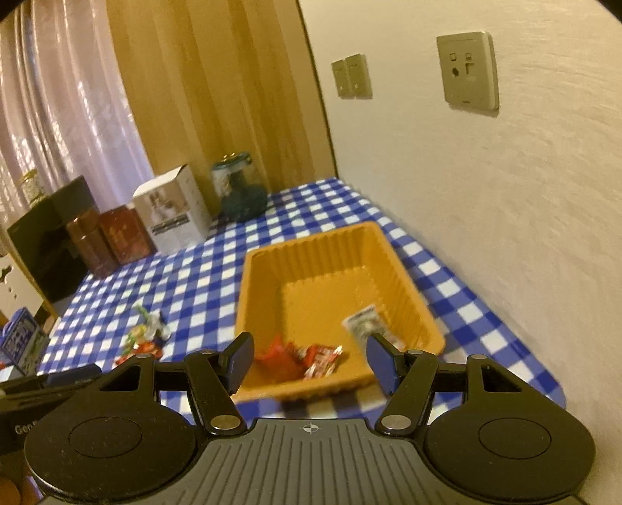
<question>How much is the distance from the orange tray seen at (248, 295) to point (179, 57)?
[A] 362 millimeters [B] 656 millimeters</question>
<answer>B</answer>
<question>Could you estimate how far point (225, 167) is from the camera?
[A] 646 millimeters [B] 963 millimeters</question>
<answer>A</answer>
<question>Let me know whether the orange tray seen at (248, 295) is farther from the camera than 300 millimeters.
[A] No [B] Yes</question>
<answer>B</answer>
